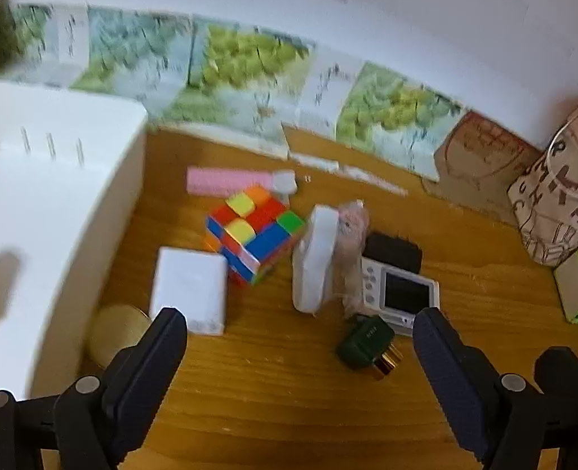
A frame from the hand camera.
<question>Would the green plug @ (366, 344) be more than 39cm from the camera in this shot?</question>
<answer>no</answer>
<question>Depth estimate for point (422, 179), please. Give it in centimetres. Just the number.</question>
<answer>44</answer>
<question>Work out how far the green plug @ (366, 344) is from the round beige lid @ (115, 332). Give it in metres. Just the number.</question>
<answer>0.18</answer>
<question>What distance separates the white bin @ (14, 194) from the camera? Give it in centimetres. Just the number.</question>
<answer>26</answer>
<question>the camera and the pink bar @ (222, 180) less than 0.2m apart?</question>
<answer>no</answer>
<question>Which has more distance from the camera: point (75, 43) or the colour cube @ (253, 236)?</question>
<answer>point (75, 43)</answer>
